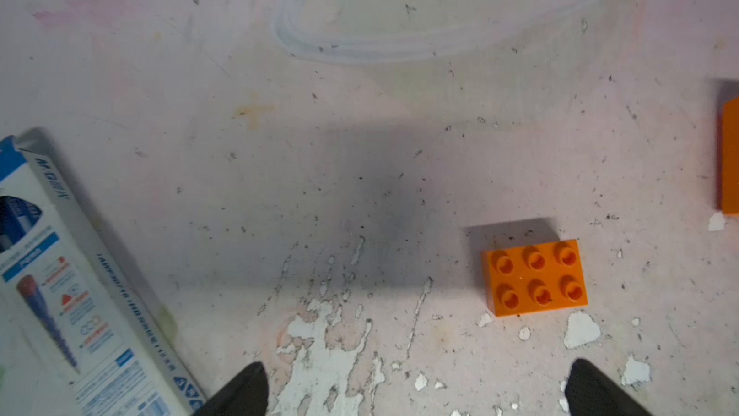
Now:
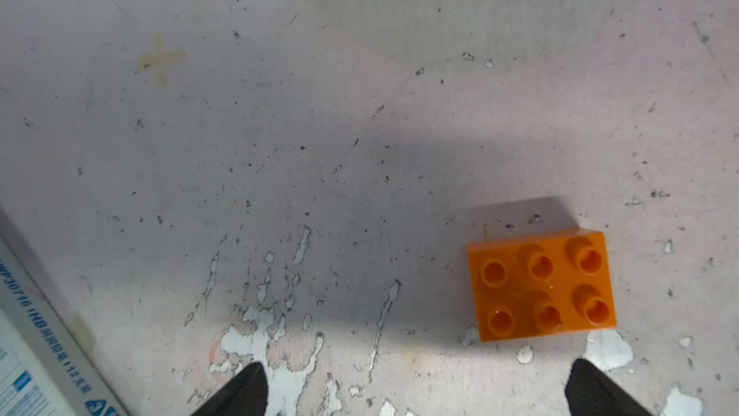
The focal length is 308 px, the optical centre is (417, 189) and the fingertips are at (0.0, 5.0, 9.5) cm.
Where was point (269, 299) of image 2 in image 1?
[329, 292]
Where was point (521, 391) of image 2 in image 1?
[523, 361]
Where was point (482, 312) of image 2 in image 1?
[497, 294]
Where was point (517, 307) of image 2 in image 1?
[521, 290]
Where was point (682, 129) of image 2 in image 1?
[624, 174]
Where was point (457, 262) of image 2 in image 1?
[474, 264]
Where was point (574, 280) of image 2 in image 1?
[559, 271]
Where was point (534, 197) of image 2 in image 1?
[528, 218]
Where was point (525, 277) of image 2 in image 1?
[527, 269]
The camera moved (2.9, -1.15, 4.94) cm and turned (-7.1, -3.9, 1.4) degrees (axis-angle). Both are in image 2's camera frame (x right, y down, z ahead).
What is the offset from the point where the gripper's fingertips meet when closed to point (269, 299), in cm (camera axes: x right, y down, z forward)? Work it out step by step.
Match in image 1: (329, 292)
Lens distortion: small
Without the rotation = (329, 292) rotated by (7.1, 3.9, -1.4) degrees = (356, 251)
Shift in x = 356 - 269 = 87 px
Pixels from centre = 356 - 417 = -61 px
Depth = (focal length * move right - pixels from centre * move ahead) / shift = (308 * 2.9 - (-61) * 4.94) / 87 = (893.2 - (-301.34)) / 87 = 1194.54 / 87 = 13.7 cm
Right of the camera ~ -6.6 cm
Down from the camera ~ 4.5 cm
Offset = (right, down, depth) - fingertips = (-6.6, 4.5, 13.7) - (0.0, 5.0, 9.5) = (-6.6, -0.5, 4.2) cm
Between the fingers? no
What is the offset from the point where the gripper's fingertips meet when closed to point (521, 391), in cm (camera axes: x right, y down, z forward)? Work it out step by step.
Match in image 1: (523, 361)
Lens distortion: small
Without the rotation = (523, 361) rotated by (7.1, 3.9, -1.4) degrees = (544, 315)
Shift in y = 315 - 391 = -76 px
Pixels from centre = 315 - 189 = 126 px
Depth = (focal length * move down - pixels from centre * move ahead) / shift = (308 * (-1.15) - 126 * 4.94) / (-76) = (-354.2 - 622.44) / (-76) = -976.64 / (-76) = 12.9 cm
Right of the camera ~ 4.3 cm
Down from the camera ~ 7.9 cm
Offset = (right, down, depth) - fingertips = (4.3, 7.9, 12.9) - (0.0, 5.0, 9.5) = (4.3, 2.9, 3.4) cm
Between the fingers? no
